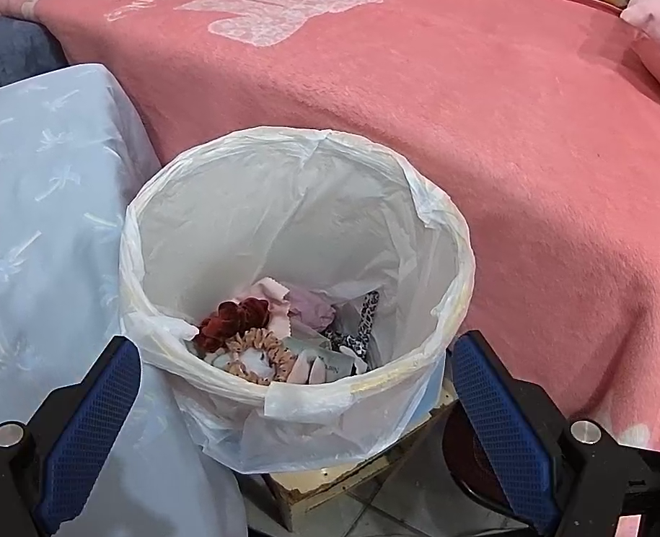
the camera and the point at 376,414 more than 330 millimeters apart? No
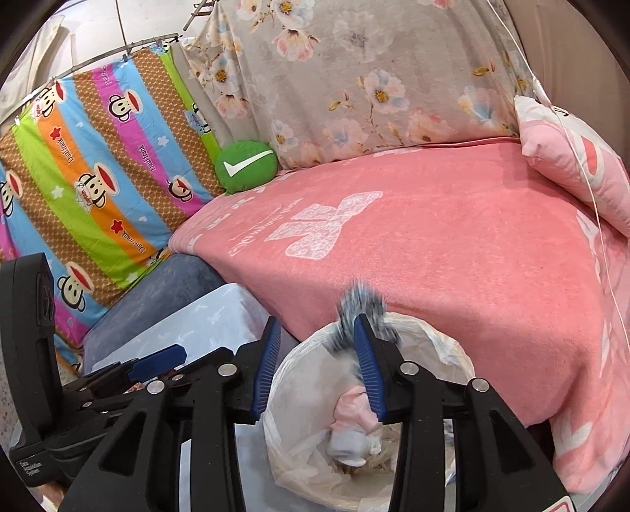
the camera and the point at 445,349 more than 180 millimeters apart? Yes
